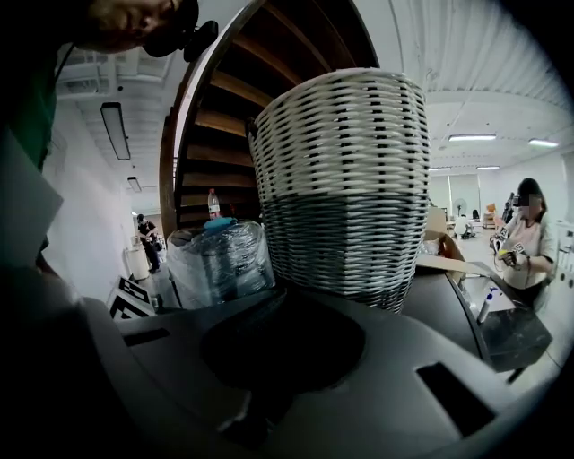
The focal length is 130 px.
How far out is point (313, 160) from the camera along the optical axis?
0.495ft

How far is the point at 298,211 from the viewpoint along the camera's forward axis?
0.625ft

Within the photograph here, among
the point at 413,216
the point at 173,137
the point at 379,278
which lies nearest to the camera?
the point at 413,216

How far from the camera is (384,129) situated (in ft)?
0.350

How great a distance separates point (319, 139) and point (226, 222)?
0.713 metres

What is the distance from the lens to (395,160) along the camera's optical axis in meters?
0.116

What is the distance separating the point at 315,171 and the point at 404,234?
142 mm

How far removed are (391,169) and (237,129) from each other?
4.001 feet

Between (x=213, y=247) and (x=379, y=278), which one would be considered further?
(x=213, y=247)

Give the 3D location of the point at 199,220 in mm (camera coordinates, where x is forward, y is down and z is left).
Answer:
(1530, -64, 1105)

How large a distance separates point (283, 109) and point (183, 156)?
3.706 feet

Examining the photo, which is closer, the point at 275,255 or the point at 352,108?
the point at 352,108

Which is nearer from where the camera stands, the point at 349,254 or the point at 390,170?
the point at 390,170

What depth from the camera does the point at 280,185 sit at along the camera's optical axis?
0.196 meters

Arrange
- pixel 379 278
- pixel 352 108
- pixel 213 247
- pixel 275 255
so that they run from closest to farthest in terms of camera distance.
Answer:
pixel 352 108
pixel 379 278
pixel 275 255
pixel 213 247

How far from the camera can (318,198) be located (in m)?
0.166

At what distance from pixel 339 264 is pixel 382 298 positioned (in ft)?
0.319

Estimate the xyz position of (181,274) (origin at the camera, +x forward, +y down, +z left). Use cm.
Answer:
(61.3, 26.9, 58.4)

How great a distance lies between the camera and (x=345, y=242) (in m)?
0.168

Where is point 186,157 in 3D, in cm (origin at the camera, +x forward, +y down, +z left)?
(85.0, -54.0, 79.4)

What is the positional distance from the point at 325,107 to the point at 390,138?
0.079 m

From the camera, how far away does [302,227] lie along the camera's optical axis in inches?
7.69

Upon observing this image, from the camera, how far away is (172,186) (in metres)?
1.146
